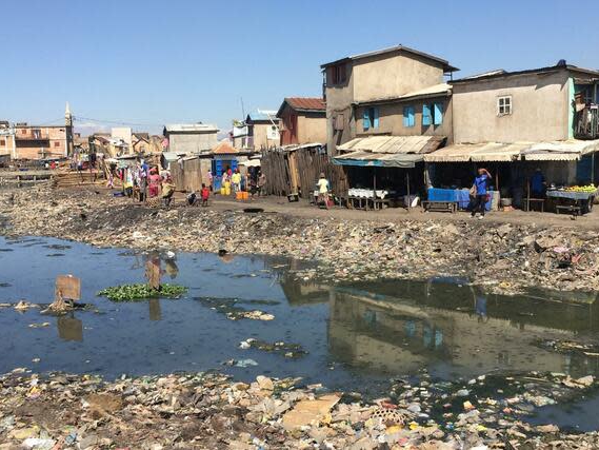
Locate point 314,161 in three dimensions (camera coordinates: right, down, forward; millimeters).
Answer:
(632, -2674, 26314)

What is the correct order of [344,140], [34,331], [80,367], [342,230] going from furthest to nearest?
[344,140] > [342,230] > [34,331] > [80,367]

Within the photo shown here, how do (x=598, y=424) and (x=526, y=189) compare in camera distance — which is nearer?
(x=598, y=424)

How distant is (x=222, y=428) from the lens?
6.88 m

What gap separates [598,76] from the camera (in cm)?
1913

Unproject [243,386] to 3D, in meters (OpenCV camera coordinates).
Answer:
(-0.74, 2.14, 8.30)

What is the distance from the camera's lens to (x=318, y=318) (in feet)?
39.8

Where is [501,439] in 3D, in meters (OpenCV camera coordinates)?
(2.17, 2.30, 6.56)

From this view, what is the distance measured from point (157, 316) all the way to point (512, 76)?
1413 cm

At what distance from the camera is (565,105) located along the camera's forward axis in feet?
61.9

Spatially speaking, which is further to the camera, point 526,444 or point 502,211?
point 502,211

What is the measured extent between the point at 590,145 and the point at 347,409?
45.1ft

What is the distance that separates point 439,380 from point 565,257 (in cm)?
730

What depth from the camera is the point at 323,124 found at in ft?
114

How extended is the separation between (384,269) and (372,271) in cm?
37

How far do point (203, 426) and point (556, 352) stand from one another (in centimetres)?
575

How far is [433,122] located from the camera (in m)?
23.6

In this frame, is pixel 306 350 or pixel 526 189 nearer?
pixel 306 350

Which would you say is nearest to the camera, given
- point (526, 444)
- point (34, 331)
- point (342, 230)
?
point (526, 444)

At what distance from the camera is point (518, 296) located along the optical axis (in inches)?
505

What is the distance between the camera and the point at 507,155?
61.6 feet

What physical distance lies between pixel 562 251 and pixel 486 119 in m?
8.16

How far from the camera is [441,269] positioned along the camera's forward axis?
50.8 ft
